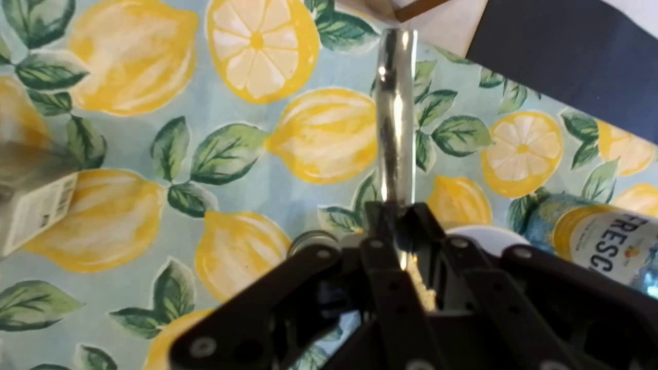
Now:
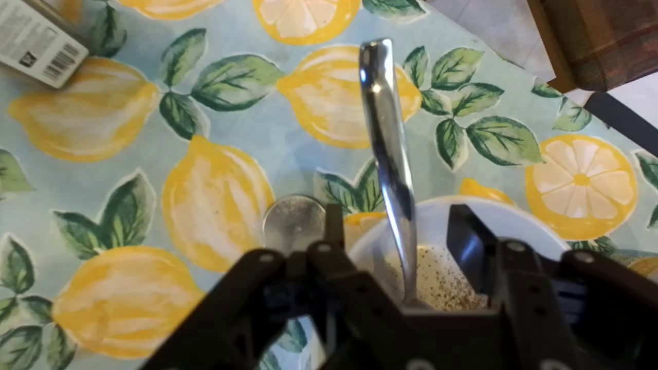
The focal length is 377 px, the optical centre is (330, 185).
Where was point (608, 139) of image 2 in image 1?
[540, 108]
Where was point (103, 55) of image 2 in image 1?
[91, 166]
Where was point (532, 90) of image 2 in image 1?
[480, 84]
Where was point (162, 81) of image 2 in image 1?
[162, 178]
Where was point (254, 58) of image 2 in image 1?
[236, 127]
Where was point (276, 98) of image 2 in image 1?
[267, 158]
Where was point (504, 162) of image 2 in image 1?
[464, 153]
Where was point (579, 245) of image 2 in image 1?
[523, 200]
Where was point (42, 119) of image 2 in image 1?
[62, 244]
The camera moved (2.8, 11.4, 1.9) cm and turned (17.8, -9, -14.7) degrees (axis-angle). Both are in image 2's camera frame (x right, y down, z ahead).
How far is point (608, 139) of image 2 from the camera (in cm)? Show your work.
Same point in image 1: (540, 108)
Lens distortion: small
With the camera's turn undone = (540, 108) rotated by (-17.8, 9, 14.7) degrees = (627, 294)
Disparity in y = 294 - 139 = 155 px
Pixels from centre = 294 - 185 = 109 px
Depth = (focal length × move down - pixels from centre × move ahead) / disparity = (377 × 11.4 - 109 × 1.9) / 155 = (4297.8 - 207.1) / 155 = 4090.7 / 155 = 26.4 cm
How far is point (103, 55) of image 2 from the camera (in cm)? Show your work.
Same point in image 1: (91, 166)
Lens distortion: small
With the camera's turn undone = (91, 166) rotated by (-17.8, 9, 14.7) degrees = (162, 231)
Disparity in y = 231 - 55 = 176 px
Pixels from centre = 231 - 185 = 46 px
Depth = (focal length × move down - pixels from centre × move ahead) / disparity = (377 × 11.4 - 46 × 1.9) / 176 = (4297.8 - 87.4) / 176 = 4210.4 / 176 = 23.9 cm
